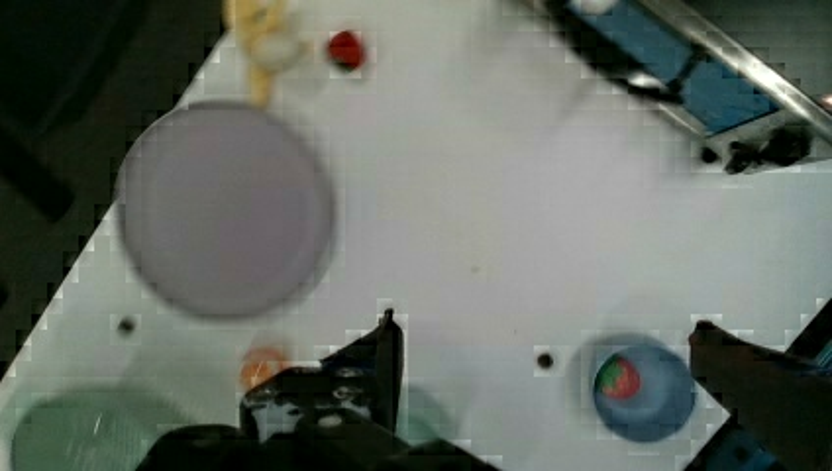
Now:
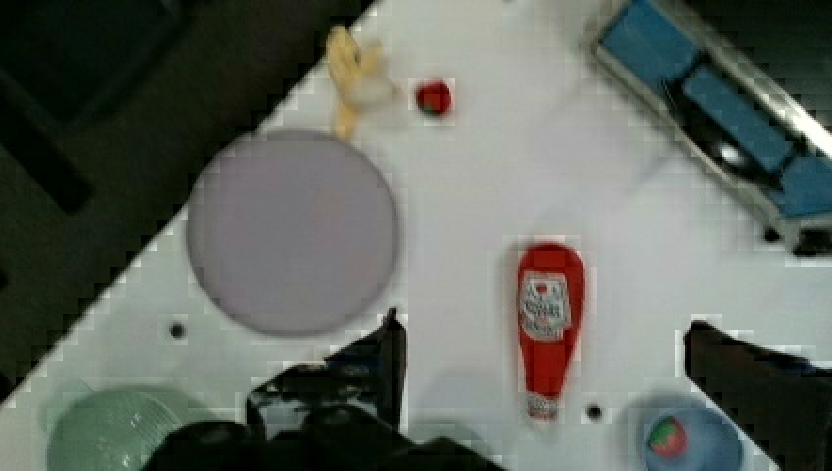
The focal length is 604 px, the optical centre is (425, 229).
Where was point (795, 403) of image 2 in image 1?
on the gripper
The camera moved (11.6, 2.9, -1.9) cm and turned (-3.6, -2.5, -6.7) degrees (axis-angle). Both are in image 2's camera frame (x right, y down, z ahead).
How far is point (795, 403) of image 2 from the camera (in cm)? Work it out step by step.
Same point in image 1: it moves with the camera, so can't triangulate
Estimated depth ≈ 12.3 cm
